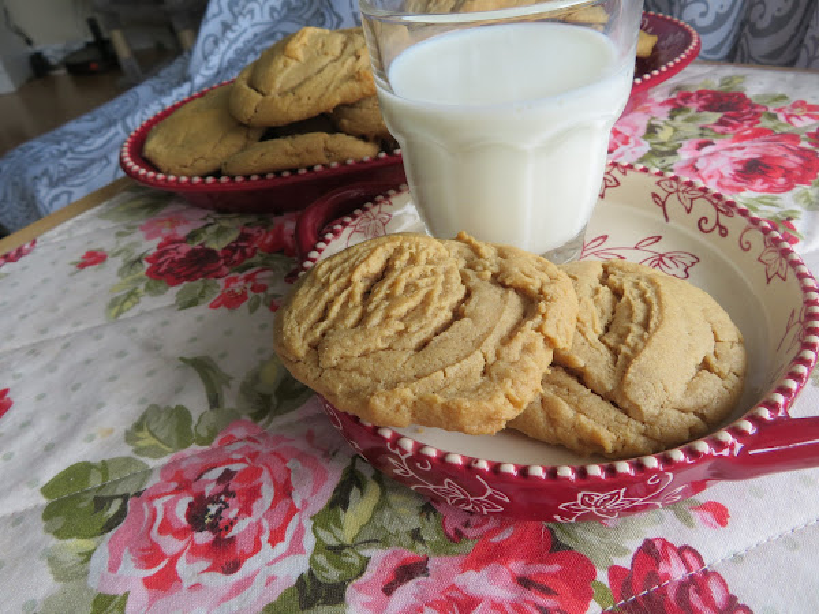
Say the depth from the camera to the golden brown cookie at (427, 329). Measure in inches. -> Maybe 9.1 inches.
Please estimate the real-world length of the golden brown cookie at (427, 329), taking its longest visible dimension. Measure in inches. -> Roughly 3.3 inches.
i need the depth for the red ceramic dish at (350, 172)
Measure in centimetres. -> It's 36.7 centimetres away.
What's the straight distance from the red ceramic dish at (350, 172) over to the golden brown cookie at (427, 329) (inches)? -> Estimated: 6.1 inches.
